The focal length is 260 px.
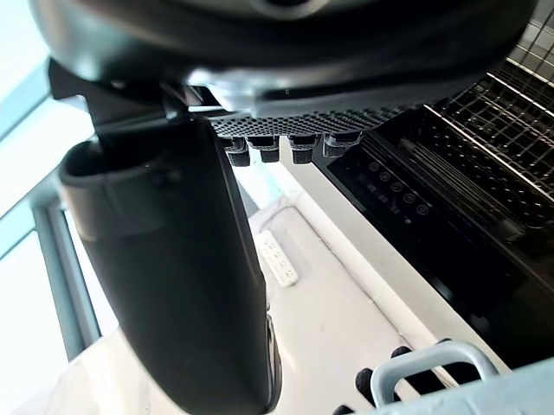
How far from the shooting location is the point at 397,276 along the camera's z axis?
32.3 centimetres

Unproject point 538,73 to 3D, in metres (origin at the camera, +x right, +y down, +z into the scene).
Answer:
(0.397, -0.213, 0.393)

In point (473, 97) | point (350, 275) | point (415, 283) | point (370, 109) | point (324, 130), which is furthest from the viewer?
point (350, 275)

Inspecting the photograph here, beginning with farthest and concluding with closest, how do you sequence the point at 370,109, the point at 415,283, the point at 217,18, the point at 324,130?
the point at 415,283, the point at 324,130, the point at 370,109, the point at 217,18

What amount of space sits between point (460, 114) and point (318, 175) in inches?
10.30

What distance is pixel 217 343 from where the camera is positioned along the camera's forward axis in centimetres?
6.3

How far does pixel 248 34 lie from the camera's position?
0.04 metres

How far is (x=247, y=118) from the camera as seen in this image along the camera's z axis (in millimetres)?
76

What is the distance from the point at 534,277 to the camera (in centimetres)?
32.5

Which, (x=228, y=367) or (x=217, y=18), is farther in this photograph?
(x=228, y=367)

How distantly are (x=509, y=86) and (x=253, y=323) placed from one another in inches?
21.56

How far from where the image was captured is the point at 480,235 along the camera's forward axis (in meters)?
0.36

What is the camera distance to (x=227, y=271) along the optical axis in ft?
0.20

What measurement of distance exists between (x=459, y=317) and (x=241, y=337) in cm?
32.8

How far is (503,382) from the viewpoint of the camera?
8.8 cm

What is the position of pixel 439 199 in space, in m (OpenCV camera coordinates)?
(0.231, -0.017, 0.385)

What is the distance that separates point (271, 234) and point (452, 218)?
0.67 meters

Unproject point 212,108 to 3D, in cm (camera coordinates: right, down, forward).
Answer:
(-1.8, -2.7, 6.8)

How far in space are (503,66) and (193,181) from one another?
0.57 metres

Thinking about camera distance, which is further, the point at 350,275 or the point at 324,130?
the point at 350,275

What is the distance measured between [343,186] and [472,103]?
0.836 feet

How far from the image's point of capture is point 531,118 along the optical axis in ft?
1.28

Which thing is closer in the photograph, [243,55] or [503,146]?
[243,55]
